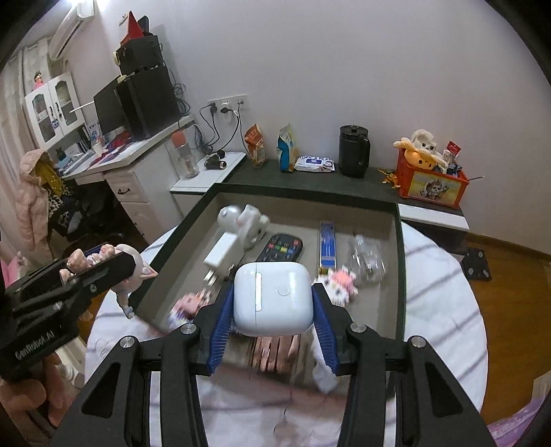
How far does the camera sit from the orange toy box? About 69.7 centimeters.
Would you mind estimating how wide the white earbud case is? About 4.0 centimeters.
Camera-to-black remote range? About 27.3 centimeters.
